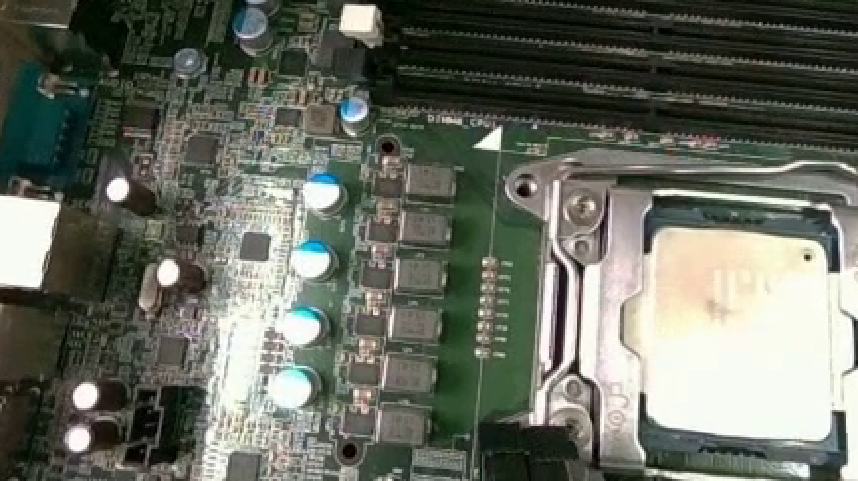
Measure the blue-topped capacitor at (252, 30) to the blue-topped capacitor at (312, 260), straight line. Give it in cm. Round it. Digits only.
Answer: 6
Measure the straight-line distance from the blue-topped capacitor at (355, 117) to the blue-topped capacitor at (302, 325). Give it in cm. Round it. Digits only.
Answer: 5
